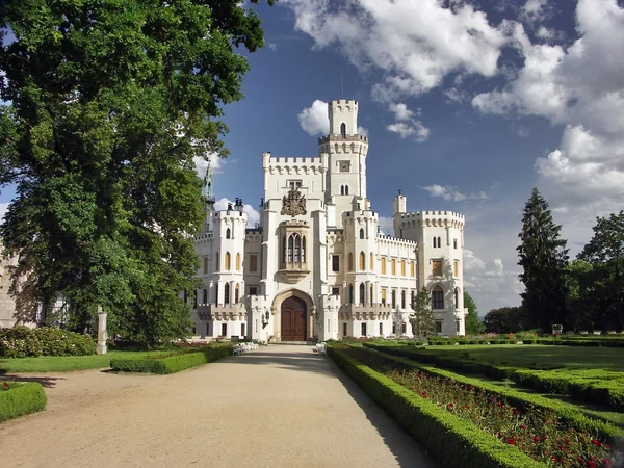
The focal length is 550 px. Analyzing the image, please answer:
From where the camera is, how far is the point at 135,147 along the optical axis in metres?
27.9

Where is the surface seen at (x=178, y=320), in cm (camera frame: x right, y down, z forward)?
(-795, 517, 3284)

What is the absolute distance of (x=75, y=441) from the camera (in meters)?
9.49

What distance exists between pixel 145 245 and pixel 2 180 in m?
7.56

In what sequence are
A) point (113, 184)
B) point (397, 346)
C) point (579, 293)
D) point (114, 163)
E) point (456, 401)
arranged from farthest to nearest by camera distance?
point (579, 293)
point (397, 346)
point (114, 163)
point (113, 184)
point (456, 401)

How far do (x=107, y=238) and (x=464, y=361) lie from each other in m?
13.0

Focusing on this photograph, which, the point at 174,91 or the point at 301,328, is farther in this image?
the point at 301,328

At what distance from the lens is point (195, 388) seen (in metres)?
16.9

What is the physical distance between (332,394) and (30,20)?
12.0 metres

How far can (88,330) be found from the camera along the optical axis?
3316cm

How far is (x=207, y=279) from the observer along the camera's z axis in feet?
203

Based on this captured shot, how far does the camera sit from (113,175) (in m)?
20.5

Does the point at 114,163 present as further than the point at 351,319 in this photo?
No

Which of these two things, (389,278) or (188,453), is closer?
(188,453)

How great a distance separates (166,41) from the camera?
548 inches

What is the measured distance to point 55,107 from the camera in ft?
65.2

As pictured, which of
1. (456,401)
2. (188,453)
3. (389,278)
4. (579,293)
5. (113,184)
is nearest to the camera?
(188,453)

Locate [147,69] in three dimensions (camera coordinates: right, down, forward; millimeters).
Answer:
(-3638, -3638, 12180)

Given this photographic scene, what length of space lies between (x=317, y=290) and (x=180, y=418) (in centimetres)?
4446

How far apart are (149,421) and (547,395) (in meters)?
9.37

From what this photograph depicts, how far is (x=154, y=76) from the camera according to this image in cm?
1371

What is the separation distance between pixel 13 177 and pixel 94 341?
950 centimetres

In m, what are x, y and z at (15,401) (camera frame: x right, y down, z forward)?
(-6.02, 3.40, 11.19)
